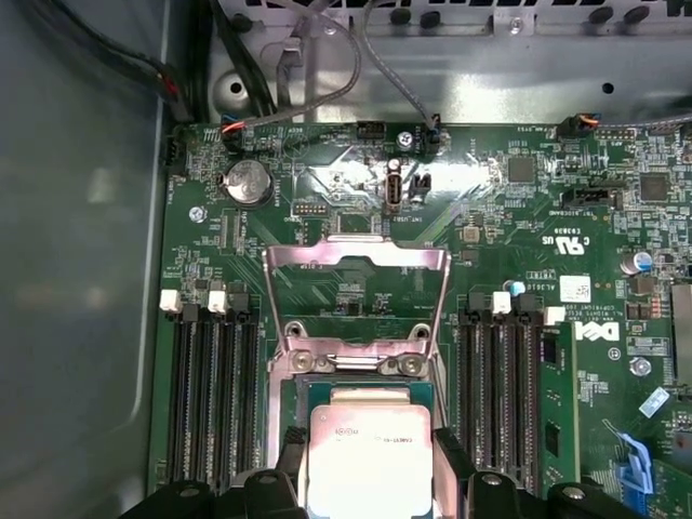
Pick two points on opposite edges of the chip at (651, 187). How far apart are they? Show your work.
Physical size ≈ 1.2 cm
Edges: (641, 187), (668, 187)
Size in pixels = 668 - 641 = 27 px
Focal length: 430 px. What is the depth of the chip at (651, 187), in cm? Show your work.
Distance = focal length · physical size / size in pixels = 430 · 1.2 / 27 = 19.1 cm
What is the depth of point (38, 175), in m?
0.12
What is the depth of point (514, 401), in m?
0.18
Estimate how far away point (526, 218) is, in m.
0.19
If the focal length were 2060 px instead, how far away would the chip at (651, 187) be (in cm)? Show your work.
Distance = focal length · physical size / size in pixels = 2060 · 1.2 / 27 = 91.6 cm
